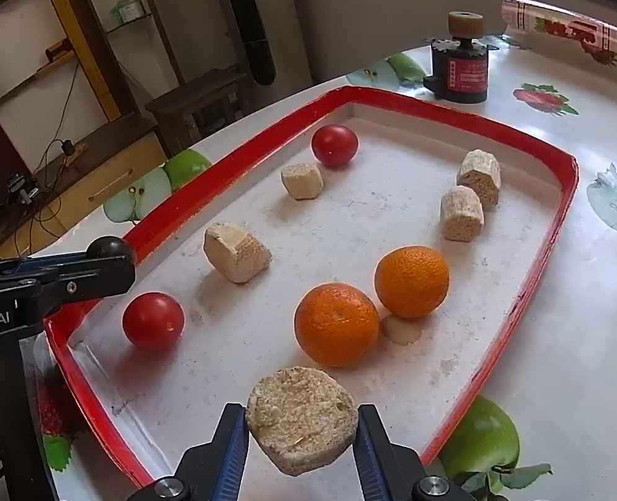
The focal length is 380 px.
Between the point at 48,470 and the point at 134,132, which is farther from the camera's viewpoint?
the point at 134,132

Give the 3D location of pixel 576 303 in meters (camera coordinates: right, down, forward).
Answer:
(0.145, 0.022, 0.169)

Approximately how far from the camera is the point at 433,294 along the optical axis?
0.160m

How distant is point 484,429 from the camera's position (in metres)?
0.136

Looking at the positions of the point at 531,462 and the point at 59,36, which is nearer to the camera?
the point at 531,462

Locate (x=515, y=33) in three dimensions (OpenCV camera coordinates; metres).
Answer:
(0.320, -0.357, 0.467)

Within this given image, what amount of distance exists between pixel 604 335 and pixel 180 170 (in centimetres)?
31.3

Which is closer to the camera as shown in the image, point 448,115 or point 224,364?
point 224,364

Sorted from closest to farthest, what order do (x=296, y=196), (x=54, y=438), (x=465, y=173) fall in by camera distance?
1. (x=54, y=438)
2. (x=465, y=173)
3. (x=296, y=196)

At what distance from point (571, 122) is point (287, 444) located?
0.384m

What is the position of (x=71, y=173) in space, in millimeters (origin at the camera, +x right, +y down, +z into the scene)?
(-1064, -397, 1484)

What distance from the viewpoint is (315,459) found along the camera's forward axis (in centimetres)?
9.6

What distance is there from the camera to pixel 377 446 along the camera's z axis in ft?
0.293

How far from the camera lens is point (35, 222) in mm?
1339

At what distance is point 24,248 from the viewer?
4.405 ft

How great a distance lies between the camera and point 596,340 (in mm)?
151

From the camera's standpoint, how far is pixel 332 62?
1.949 meters

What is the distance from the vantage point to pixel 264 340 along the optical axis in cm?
18.4

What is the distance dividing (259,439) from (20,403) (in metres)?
0.190

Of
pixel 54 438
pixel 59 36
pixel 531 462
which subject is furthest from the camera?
pixel 59 36

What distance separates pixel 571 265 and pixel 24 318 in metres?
0.265

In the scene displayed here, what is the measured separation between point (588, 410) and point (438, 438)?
8.4cm

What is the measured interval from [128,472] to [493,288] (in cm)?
19.1
